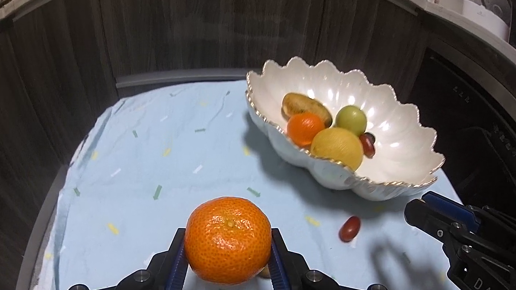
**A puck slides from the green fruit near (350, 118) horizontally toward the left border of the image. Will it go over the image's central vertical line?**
yes

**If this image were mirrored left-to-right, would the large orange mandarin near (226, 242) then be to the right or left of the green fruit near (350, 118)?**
right

